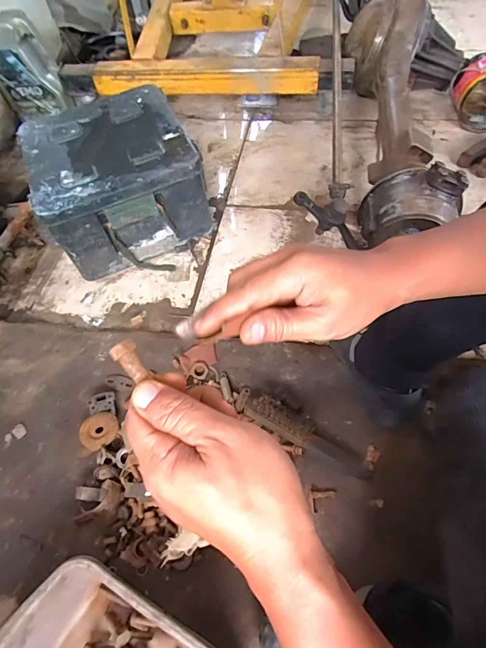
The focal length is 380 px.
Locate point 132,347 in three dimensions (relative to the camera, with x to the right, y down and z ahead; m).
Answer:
(-0.064, 0.014, 0.222)

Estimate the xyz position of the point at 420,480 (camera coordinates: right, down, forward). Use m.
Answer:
(0.295, 0.260, 0.631)

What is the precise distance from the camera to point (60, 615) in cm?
55.5

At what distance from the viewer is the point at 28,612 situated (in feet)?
1.64

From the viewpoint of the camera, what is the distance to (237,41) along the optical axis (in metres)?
1.39

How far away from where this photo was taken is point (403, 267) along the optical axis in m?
0.27

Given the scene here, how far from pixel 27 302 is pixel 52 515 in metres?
0.49

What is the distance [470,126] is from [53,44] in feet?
4.46

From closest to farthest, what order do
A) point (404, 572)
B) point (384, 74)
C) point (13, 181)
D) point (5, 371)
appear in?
point (404, 572), point (5, 371), point (384, 74), point (13, 181)

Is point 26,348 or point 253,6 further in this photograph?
point 253,6

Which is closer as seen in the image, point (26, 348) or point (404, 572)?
point (404, 572)

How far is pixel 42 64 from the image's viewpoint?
107.9 cm

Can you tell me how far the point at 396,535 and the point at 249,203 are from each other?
2.666 feet

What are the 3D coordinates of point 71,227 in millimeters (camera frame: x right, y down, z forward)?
(-359, -201, 794)

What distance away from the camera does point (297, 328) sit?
0.26m

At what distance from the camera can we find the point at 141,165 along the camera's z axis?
81.1cm

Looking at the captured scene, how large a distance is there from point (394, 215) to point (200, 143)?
2.327 feet

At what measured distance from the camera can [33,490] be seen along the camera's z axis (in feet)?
2.26

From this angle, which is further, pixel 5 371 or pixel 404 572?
pixel 5 371

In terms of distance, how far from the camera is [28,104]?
115.6 centimetres

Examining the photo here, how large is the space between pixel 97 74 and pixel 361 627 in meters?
1.35

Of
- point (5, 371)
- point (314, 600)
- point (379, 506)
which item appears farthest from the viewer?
point (5, 371)

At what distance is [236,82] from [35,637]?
4.223ft
